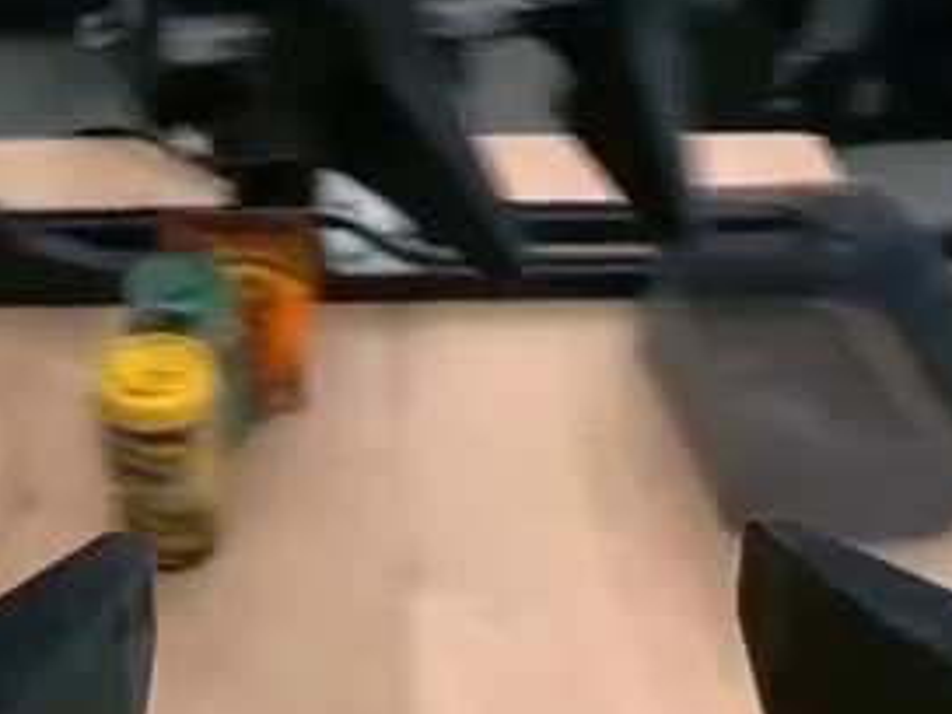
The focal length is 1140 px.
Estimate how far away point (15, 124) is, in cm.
231.7
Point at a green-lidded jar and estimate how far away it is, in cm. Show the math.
Pixel: (180, 302)
Opposite edges: (141, 260), (247, 381)
Size in the image = √((247 − 141)² + (381 − 260)²) = 161 px
True size ≈ 7.7 cm
Depth = focal length × true size / size in the image = 1140 × 7.7 / 161 = 54.5 cm
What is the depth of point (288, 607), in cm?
51.0
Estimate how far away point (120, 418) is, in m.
0.458
